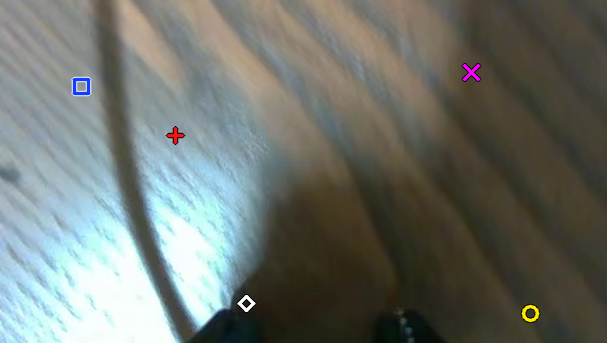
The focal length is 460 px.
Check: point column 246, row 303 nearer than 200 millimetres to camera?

yes

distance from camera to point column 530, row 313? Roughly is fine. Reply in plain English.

95 millimetres.

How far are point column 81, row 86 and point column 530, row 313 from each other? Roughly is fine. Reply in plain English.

Straight line: 106 millimetres.

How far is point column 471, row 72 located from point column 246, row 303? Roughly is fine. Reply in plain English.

Straight line: 67 millimetres.

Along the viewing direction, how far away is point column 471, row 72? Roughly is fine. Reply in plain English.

92 millimetres, roughly.

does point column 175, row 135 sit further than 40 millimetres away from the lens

yes

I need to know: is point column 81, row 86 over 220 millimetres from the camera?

no

